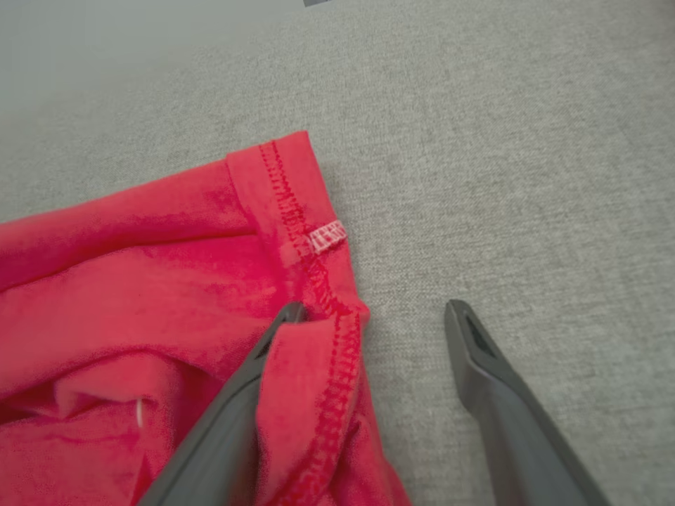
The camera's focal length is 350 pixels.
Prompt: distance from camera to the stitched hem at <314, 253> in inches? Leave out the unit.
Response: 4.2

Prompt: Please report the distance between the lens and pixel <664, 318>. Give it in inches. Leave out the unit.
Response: 3.1

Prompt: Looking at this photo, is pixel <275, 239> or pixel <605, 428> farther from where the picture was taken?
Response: pixel <275, 239>

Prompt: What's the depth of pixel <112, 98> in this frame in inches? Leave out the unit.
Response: 10.3

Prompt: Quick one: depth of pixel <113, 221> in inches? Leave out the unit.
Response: 5.0

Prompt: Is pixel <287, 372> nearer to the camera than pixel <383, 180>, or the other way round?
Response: pixel <287, 372>

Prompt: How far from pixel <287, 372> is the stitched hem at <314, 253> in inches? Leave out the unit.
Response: 1.6

